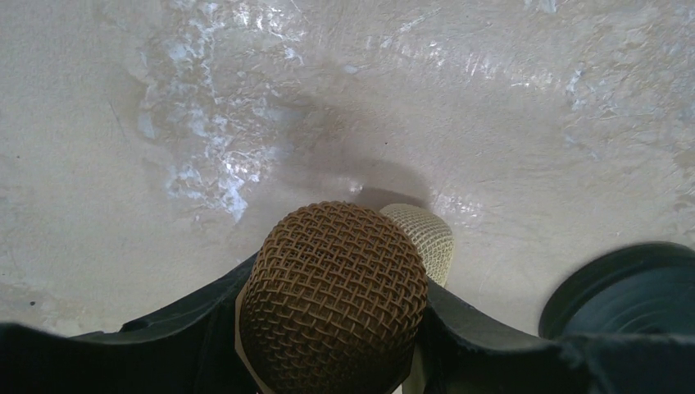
> Length of the straight line joining the surface at (511, 212) and the surface at (241, 300)?
(A) 0.154 m
(B) 0.080 m
A
> which of the surface at (402, 45) and the surface at (362, 175) does the camera see from farther away
(A) the surface at (362, 175)
(B) the surface at (402, 45)
A
> Hey, which is nearer the camera, the surface at (241, 300) or the surface at (511, 212)?
(A) the surface at (511, 212)
(B) the surface at (241, 300)
B
> What's the distance from my viewpoint to the surface at (170, 49)?
(A) 0.151 m
(B) 0.089 m
(C) 0.052 m
(D) 0.257 m
A
